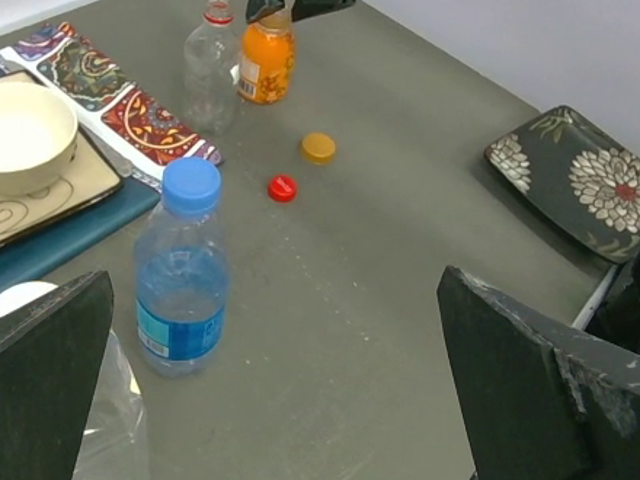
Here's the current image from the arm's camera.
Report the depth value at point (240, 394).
Point (240, 394) lies at roughly 0.469m from the camera.
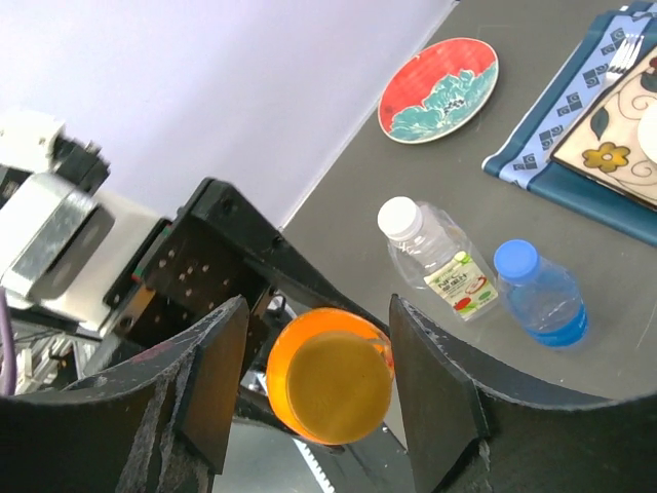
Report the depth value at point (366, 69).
Point (366, 69) lies at roughly 0.828m from the camera.
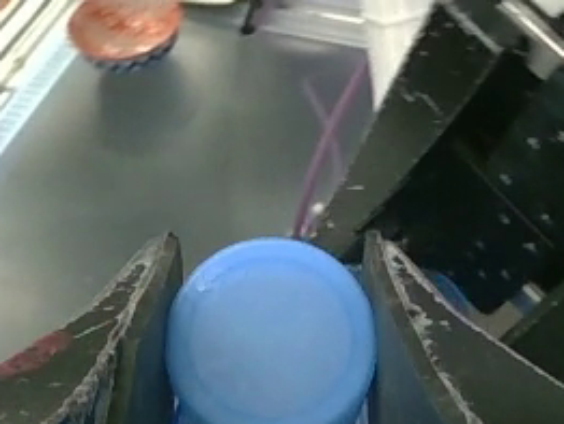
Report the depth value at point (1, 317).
Point (1, 317) lies at roughly 0.715m from the camera.
